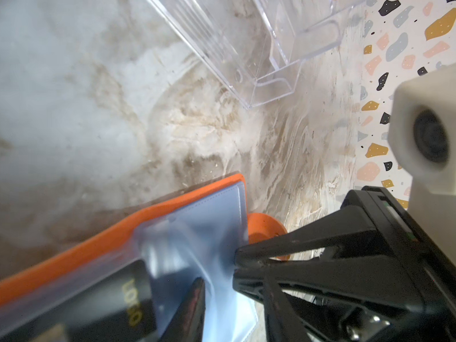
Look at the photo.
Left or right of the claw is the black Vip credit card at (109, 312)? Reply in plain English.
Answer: With respect to the fingers, the black Vip credit card at (109, 312) is located on the left.
